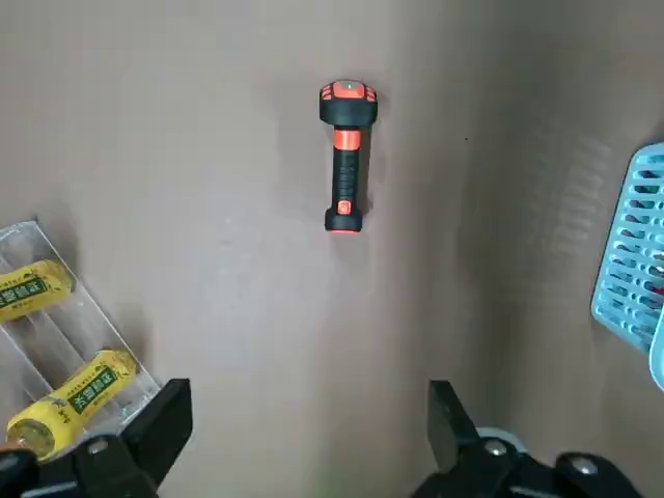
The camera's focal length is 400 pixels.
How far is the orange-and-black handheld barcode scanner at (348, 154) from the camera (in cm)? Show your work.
Actual size ~ 18.5 cm
Endpoints: (348, 80), (348, 232)
Size in the image = 232 - 80 = 152 px
Distance from the camera = focal length * actual size / size in the image = 400 * 18.5 / 152 = 48.7 cm
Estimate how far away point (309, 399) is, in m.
0.624
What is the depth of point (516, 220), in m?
0.566
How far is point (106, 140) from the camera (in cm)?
55.0
